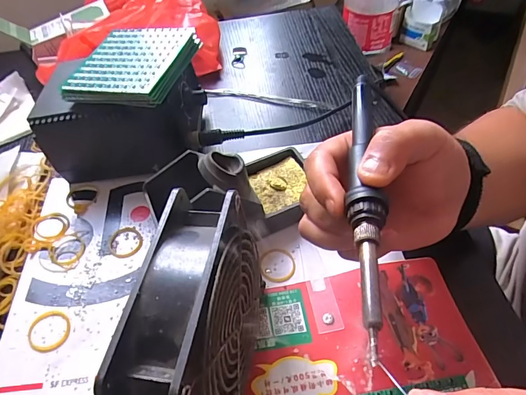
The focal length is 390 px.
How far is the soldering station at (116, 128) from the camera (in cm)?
39.3
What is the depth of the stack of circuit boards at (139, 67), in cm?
35.6
